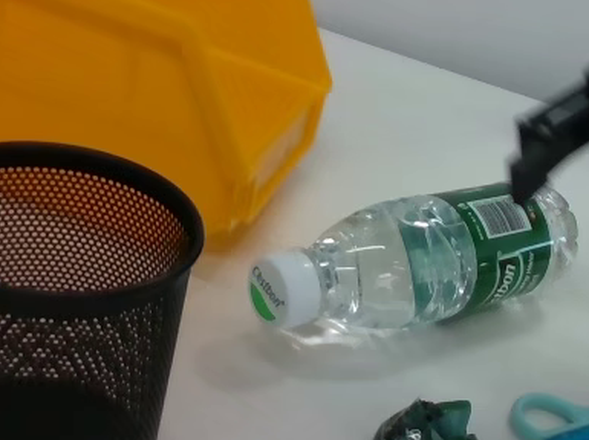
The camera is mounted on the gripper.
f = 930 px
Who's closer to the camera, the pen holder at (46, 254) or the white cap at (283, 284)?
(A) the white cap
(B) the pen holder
B
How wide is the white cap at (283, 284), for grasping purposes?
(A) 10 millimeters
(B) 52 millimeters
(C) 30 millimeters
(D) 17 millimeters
C
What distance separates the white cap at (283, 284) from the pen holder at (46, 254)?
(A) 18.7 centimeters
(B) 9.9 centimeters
B
